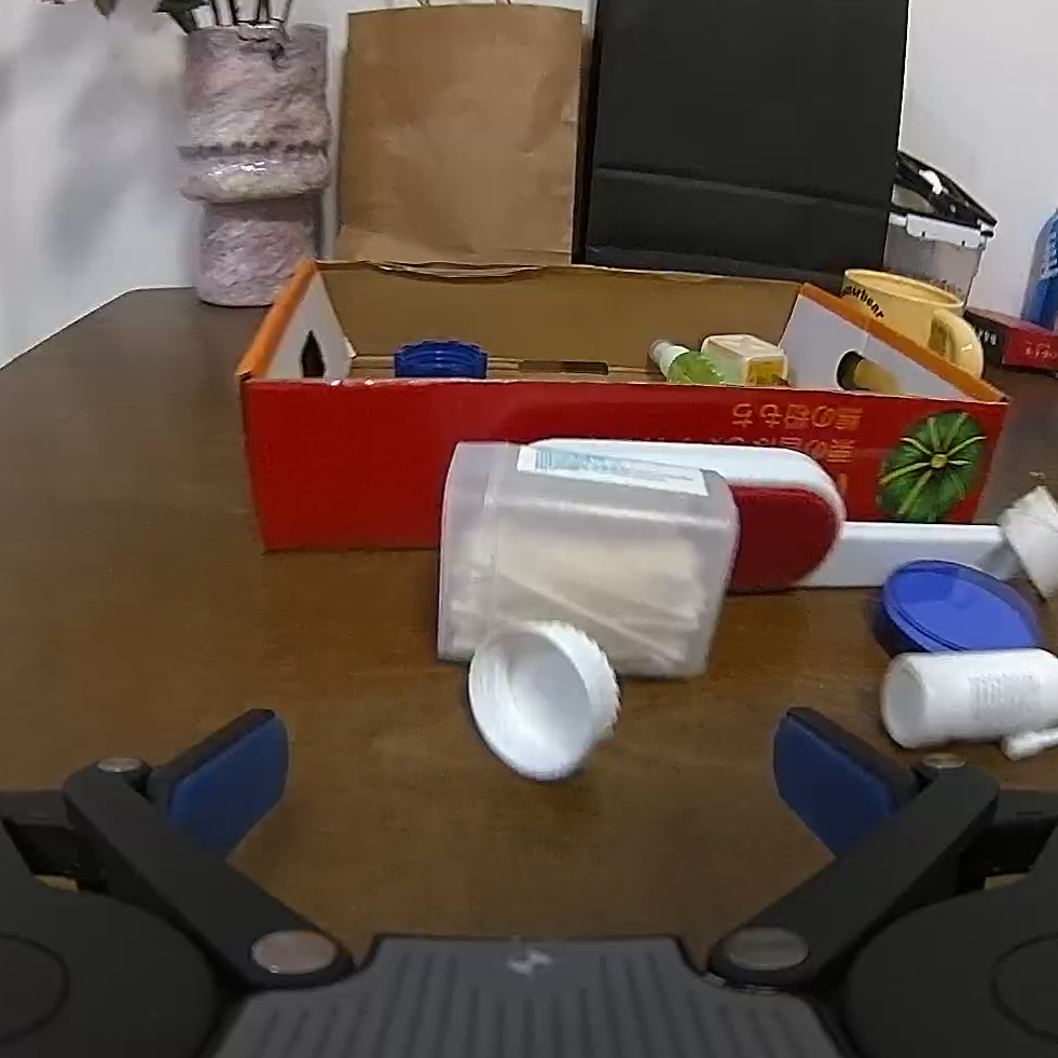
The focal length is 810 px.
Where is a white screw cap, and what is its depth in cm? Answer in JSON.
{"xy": [544, 701], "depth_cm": 21.0}
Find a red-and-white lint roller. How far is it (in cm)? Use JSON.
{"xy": [819, 534], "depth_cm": 28.0}
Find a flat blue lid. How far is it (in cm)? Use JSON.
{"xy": [959, 607], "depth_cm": 27.0}
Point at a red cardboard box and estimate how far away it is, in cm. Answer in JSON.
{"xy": [623, 413], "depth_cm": 29.0}
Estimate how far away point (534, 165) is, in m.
0.614
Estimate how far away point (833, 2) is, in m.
0.515
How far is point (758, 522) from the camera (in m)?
0.272
